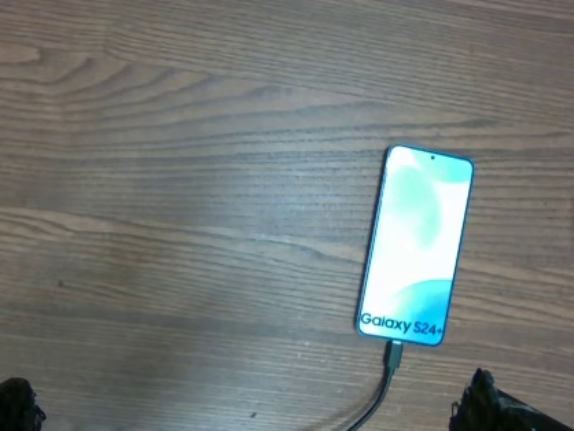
Is the phone near (426,176) to the gripper's left or to its right?
=> Right.
How much farther forward along the approach axis is the phone near (426,176) than the fingertips?
=> 11.1 inches.
